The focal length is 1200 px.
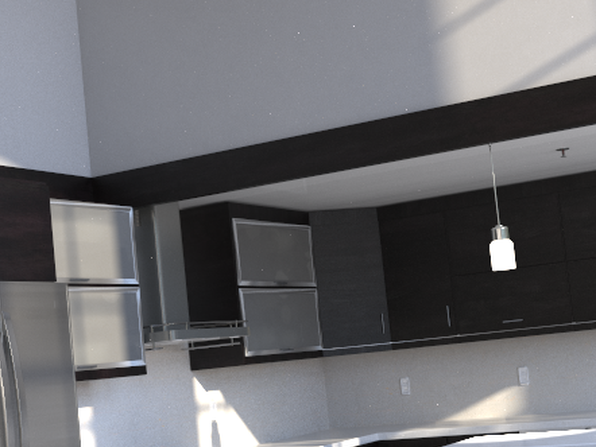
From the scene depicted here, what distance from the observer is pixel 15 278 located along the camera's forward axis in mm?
4649

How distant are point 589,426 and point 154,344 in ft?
8.01

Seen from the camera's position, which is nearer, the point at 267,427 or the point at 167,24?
the point at 167,24

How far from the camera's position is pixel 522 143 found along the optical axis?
225 inches

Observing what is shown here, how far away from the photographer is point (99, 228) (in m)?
5.58

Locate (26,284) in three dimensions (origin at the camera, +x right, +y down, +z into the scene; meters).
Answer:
(-1.04, 0.24, 4.59)

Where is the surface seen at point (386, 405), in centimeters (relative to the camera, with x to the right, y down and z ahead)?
(58, 120, 781)

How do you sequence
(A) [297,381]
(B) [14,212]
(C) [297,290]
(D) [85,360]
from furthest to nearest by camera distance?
1. (A) [297,381]
2. (C) [297,290]
3. (D) [85,360]
4. (B) [14,212]

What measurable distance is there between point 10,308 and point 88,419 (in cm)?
151

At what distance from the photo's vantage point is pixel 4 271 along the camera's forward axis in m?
4.60

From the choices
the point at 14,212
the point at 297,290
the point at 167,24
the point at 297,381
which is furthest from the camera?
the point at 297,381

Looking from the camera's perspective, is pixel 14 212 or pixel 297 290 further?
pixel 297 290

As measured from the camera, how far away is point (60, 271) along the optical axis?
529 centimetres

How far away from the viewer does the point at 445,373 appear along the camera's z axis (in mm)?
7619

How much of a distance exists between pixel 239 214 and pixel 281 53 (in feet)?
4.37

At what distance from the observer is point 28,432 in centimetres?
448

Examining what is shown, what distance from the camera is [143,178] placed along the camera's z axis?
5.95m

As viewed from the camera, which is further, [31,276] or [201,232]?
[201,232]

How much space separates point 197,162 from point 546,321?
7.98ft

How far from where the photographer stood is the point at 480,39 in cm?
515

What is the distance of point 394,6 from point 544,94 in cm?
83

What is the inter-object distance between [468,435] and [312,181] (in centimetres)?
181

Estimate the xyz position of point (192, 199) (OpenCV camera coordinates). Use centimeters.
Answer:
(-57, -13, 649)
